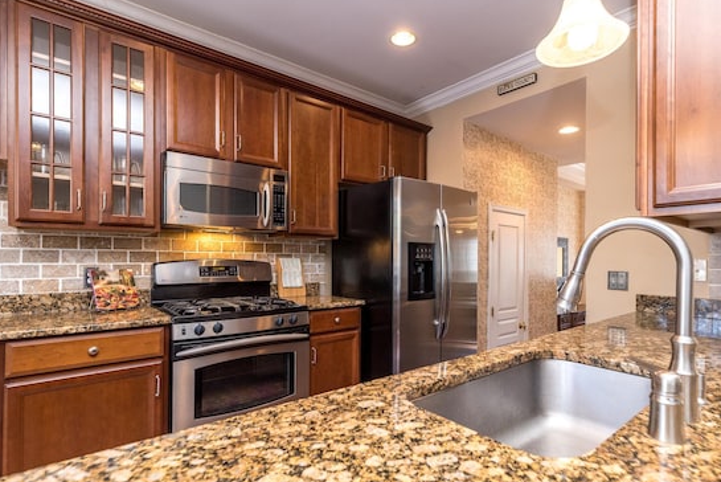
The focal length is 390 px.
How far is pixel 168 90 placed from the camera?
238 cm

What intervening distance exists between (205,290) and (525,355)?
2.17 m

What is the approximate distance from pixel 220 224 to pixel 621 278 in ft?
8.12

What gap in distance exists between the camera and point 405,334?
267 centimetres

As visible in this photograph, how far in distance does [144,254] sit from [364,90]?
2.20 metres

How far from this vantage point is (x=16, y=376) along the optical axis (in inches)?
66.5

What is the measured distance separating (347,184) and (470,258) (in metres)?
1.16

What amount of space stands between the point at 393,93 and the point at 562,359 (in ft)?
9.49

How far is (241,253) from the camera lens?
9.71ft

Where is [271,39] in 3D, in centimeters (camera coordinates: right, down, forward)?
(-59, -137, 276)

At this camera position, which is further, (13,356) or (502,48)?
(502,48)

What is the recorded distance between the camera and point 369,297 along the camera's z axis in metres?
2.84

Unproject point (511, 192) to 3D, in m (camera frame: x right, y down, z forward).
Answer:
(1.57, -0.50, 3.99)

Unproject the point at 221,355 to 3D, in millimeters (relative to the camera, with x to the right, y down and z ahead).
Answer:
(-738, 615, 2134)

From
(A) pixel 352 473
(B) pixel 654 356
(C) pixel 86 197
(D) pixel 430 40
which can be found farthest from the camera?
(D) pixel 430 40

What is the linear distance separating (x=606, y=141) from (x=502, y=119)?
1.10 meters

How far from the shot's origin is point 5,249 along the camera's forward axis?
7.17ft

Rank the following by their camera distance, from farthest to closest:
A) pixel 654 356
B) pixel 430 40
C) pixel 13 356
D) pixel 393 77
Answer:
pixel 393 77 > pixel 430 40 > pixel 13 356 > pixel 654 356

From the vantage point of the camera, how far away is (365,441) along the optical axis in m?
0.66

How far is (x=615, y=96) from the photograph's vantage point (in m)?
2.38

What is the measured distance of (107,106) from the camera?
2218 millimetres

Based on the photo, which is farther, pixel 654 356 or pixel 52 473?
pixel 654 356
